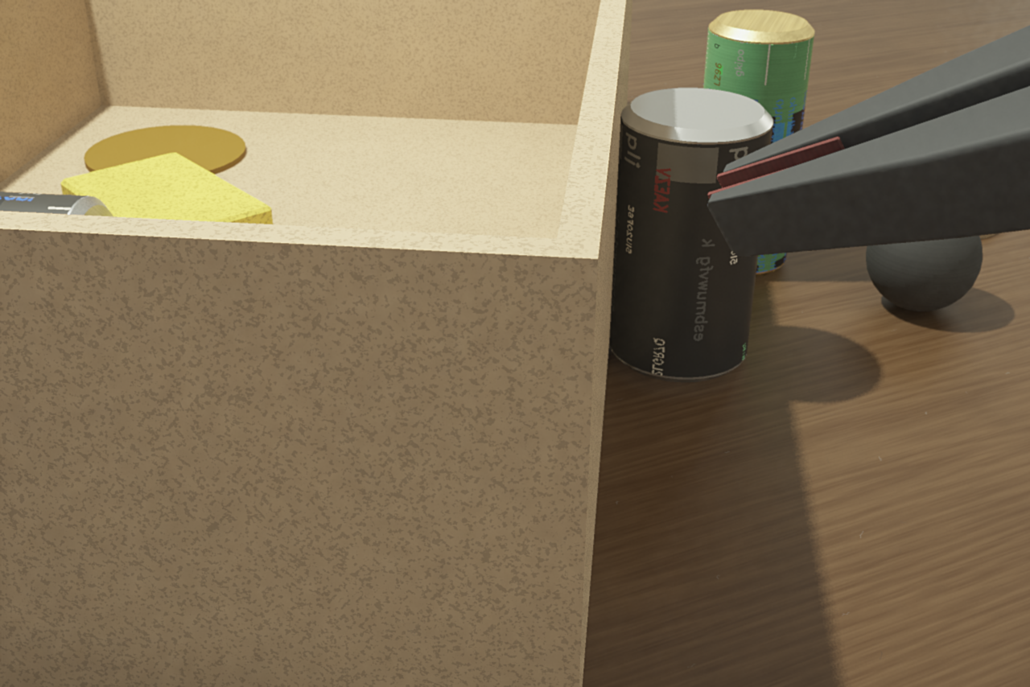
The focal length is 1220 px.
[request] Distance, the can seen at (677,237) to the ball seen at (925,271)?
[reply] about 14.9 centimetres
[request] What's the camera's distance to the surface at (920,628)?
[reply] about 42.0 centimetres
[request] From the camera, how far is the surface at (318,645)?
[reply] about 34.6 centimetres
